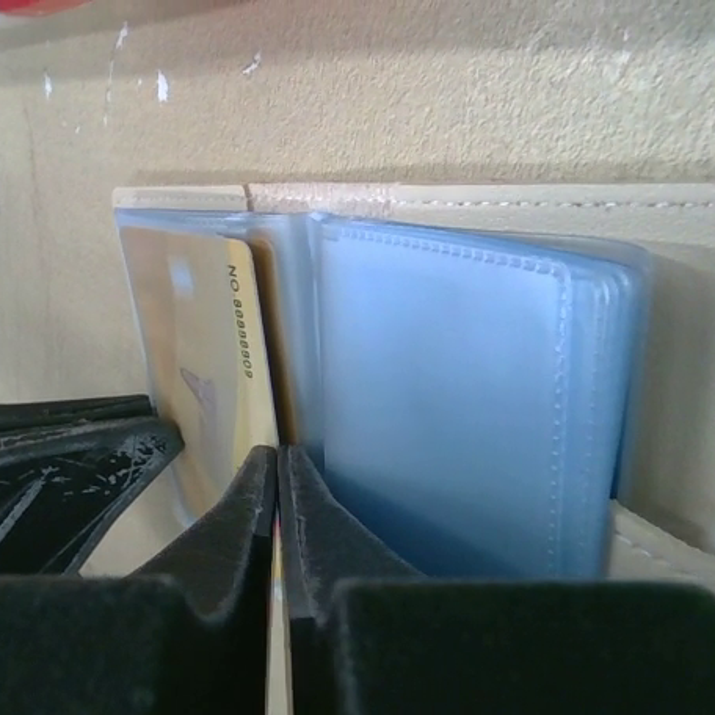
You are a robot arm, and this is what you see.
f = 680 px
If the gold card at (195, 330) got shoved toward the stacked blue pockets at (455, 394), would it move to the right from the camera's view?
Yes
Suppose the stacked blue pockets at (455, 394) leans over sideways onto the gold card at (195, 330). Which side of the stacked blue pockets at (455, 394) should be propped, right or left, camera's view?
Left
